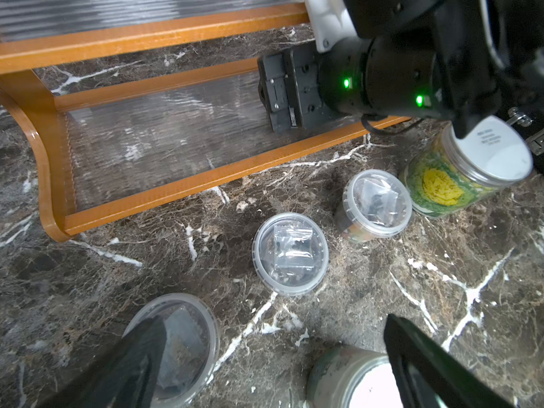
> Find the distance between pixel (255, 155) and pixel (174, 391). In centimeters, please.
Approximately 24.5 cm
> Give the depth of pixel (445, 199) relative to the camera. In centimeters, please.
Approximately 26.6 cm
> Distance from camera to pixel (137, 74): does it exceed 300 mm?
Yes
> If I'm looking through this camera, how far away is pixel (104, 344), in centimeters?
Approximately 22.0 cm
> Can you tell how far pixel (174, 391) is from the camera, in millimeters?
Approximately 161 mm
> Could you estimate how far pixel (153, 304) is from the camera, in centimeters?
Approximately 17.9 cm
